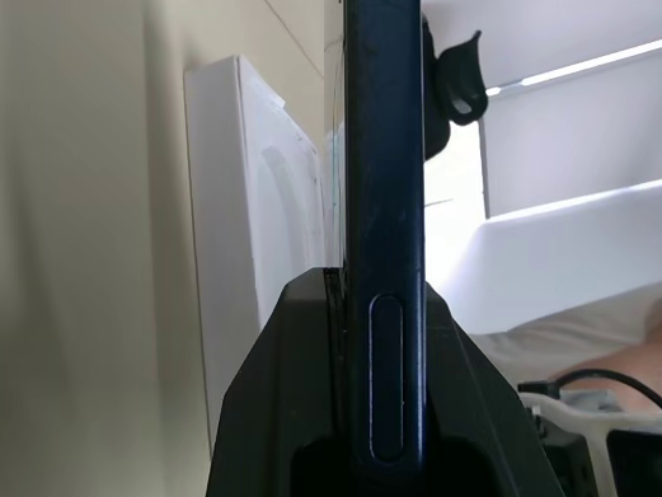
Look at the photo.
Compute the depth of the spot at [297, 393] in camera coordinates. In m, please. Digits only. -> 0.065
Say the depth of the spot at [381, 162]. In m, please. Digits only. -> 0.061
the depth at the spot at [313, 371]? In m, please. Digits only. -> 0.068
